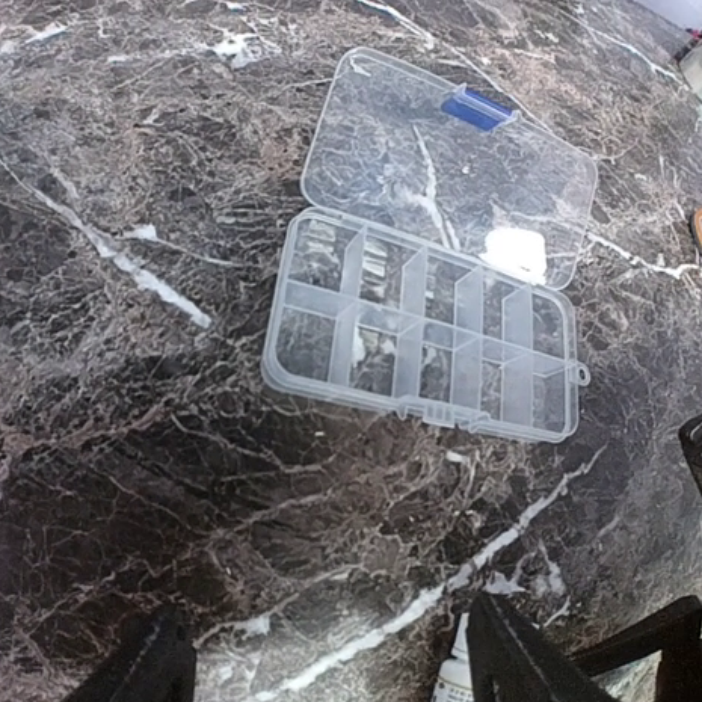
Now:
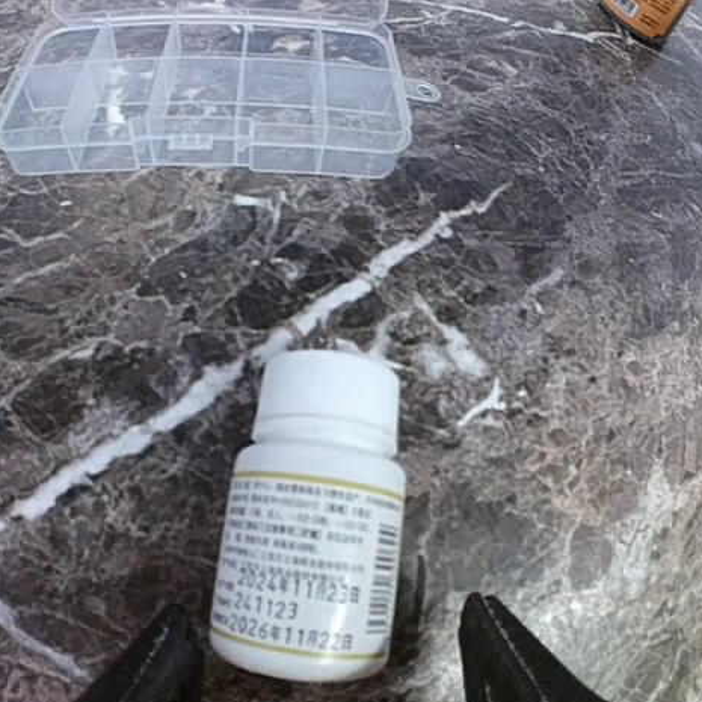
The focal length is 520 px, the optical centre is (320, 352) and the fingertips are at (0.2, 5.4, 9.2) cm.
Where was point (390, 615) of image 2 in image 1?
out of view
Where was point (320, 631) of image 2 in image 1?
out of view
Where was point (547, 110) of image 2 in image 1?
[639, 368]
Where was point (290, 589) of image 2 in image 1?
out of view
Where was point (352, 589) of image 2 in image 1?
out of view
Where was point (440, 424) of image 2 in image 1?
[535, 625]
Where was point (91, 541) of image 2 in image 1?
out of view
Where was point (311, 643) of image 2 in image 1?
out of view
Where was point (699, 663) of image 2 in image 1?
out of view
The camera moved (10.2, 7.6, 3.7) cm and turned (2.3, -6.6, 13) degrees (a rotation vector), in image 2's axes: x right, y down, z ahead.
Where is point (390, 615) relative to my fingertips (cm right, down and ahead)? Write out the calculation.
Same point in image 1: out of view, so can't triangulate
Depth ≈ 8.3 cm
Right of the camera ≈ 1.2 cm
Down from the camera ≈ 4.6 cm
Offset = (right, down, depth) − fingertips = (1.2, 4.6, 8.3) − (0.2, 5.4, 9.2) = (1.0, -0.8, -0.9) cm
Between the fingers? maybe
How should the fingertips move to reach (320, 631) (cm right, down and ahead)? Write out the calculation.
Same point in image 1: out of view, so can't triangulate
Depth ≈ 7.4 cm
Right of the camera ≈ 0.0 cm
Down from the camera ≈ 4.4 cm
Offset = (right, down, depth) − fingertips = (0.0, 4.4, 7.4) − (0.2, 5.4, 9.2) = (-0.2, -1.0, -1.8) cm
Between the fingers? maybe
